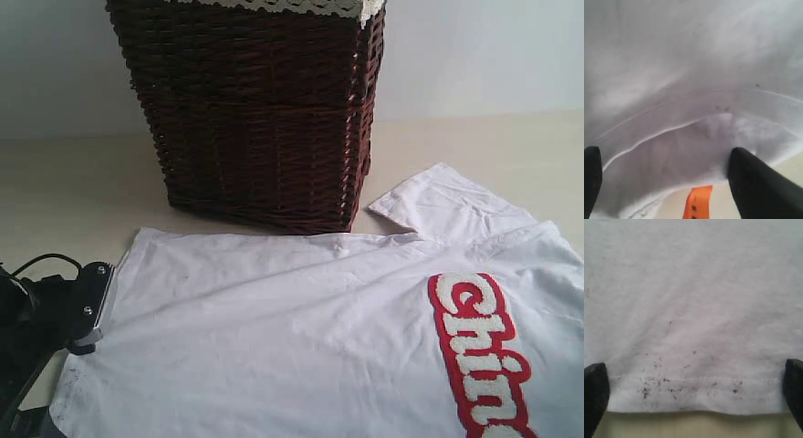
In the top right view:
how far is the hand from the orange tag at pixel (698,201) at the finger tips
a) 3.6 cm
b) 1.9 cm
a
